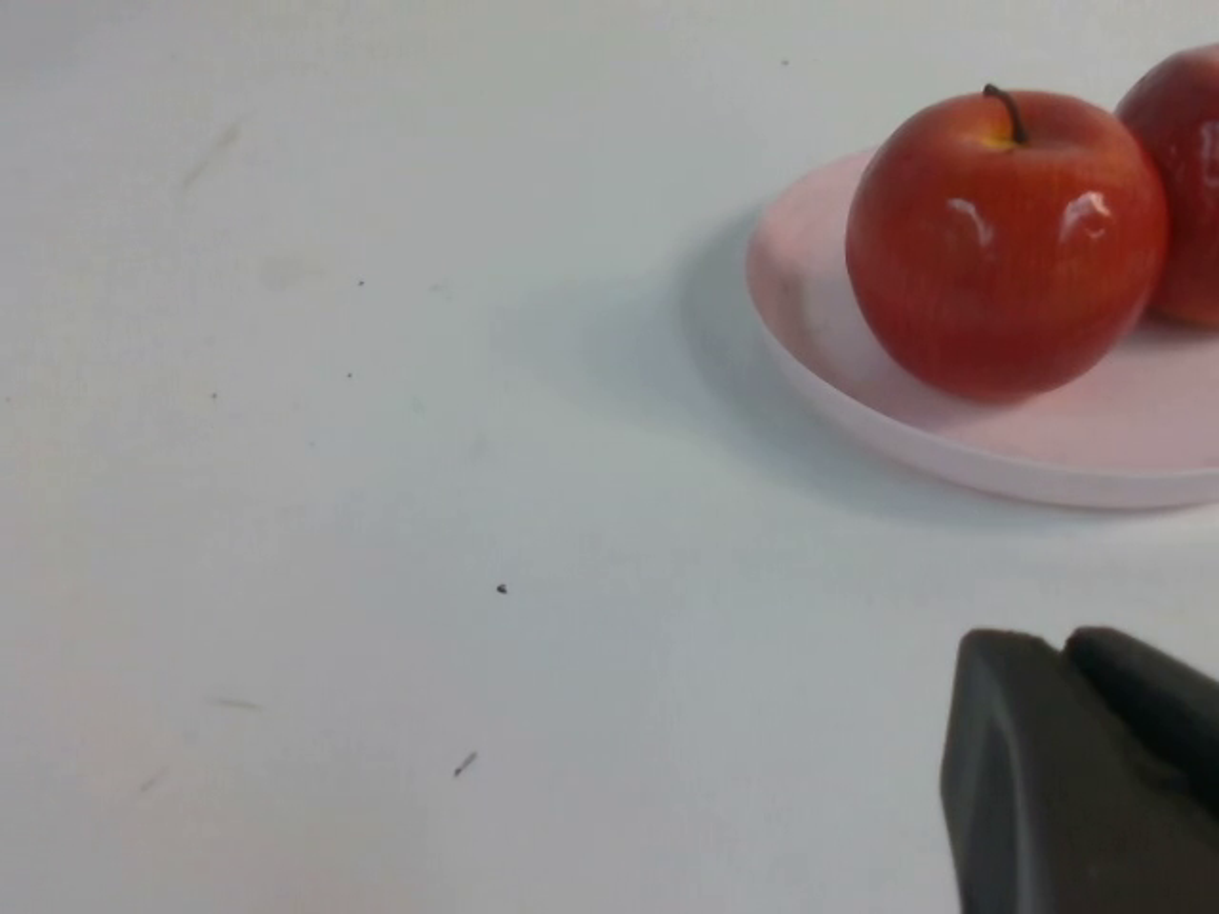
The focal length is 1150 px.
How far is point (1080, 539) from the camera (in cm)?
29.2
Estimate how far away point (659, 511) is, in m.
0.304
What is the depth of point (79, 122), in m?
0.492
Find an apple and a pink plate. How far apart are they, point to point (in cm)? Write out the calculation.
Apple: pixel (1010, 218), depth ≈ 28.1 cm
Pink plate: pixel (1128, 437), depth ≈ 31.7 cm
Difference across the image ≈ 6.8 cm
Depth difference = 31.7 - 28.1 = 3.6 cm
Straight-line distance = sqrt(difference across the image^2 + depth difference^2) = sqrt(6.8^2 + 3.6^2) = 7.7 cm
